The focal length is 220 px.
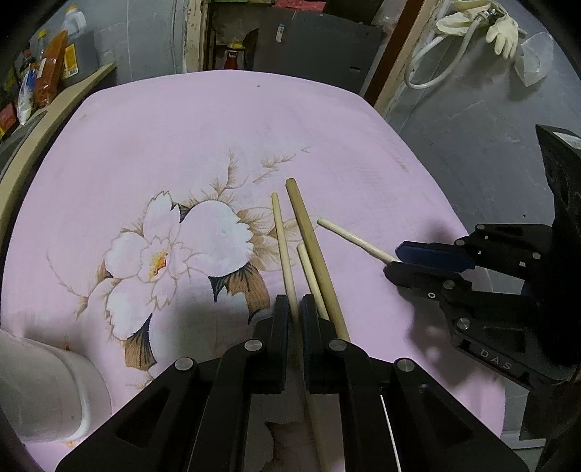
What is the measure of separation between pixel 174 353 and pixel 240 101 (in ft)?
0.789

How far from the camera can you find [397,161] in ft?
0.712

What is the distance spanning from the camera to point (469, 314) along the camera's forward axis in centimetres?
8.5

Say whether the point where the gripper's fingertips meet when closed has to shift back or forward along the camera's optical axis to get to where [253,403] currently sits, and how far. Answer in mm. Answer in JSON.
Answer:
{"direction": "back", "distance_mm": 39}

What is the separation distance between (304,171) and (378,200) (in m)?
0.068

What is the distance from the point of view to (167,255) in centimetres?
11.7

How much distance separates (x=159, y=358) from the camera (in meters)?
0.090

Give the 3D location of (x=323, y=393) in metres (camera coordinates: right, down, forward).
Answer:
(0.011, 0.053, 0.067)

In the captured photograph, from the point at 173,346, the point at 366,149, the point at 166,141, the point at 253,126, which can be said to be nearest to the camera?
the point at 173,346

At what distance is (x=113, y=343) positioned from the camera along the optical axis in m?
0.086

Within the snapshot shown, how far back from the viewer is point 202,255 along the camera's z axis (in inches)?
4.81

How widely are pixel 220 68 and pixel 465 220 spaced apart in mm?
1686

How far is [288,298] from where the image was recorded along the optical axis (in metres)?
0.127

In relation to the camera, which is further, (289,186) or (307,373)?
(289,186)

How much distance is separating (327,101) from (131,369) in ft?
1.106

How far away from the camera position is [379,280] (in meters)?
0.143

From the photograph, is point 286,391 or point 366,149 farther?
point 366,149

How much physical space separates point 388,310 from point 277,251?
0.274 feet

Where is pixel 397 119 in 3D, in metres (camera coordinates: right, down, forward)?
(0.447, -0.530, 0.755)

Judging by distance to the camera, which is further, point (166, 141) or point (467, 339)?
point (166, 141)

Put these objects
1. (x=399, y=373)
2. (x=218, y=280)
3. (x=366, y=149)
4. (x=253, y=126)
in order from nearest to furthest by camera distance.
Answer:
(x=399, y=373) < (x=218, y=280) < (x=253, y=126) < (x=366, y=149)

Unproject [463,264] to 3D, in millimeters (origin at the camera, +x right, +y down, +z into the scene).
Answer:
(116, 13, 118)

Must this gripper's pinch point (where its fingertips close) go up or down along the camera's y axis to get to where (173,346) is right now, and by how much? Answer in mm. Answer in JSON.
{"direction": "down", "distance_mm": 18}

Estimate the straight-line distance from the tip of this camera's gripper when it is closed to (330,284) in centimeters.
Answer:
2.7

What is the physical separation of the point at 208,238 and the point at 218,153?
0.078m

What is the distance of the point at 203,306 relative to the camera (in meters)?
0.110

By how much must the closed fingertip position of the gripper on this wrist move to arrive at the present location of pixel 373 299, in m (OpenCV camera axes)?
(0.053, 0.001, 0.005)
